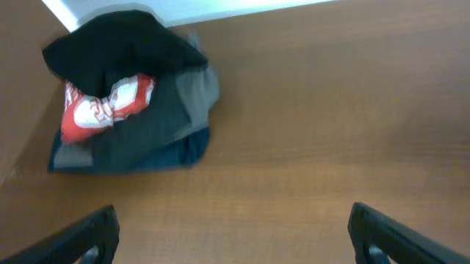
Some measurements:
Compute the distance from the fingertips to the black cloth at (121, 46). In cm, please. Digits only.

30.8

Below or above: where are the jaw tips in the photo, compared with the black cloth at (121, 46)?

below

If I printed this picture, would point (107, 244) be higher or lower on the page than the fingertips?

lower

